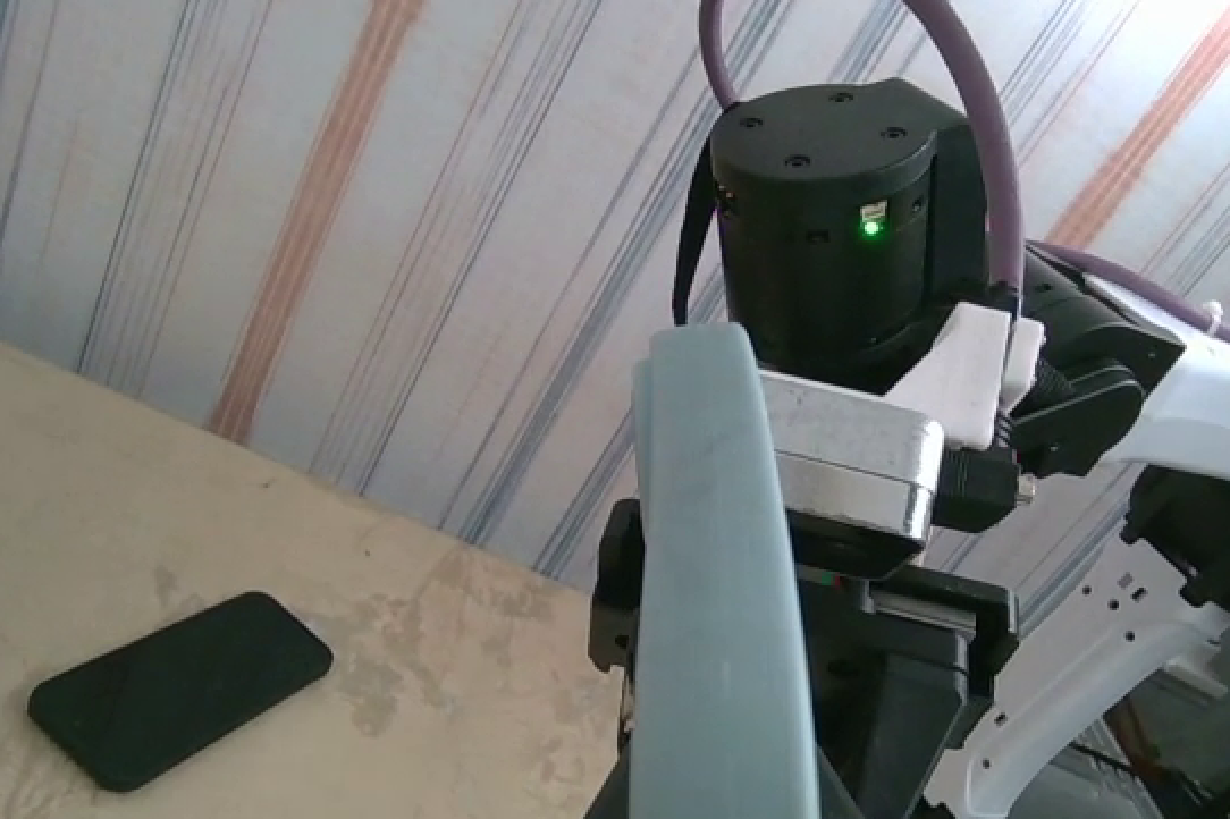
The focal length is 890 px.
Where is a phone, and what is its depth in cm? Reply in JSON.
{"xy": [164, 695], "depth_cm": 46.9}
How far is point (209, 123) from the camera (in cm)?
63.1
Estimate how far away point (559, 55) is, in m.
0.627
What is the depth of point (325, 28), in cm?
60.8
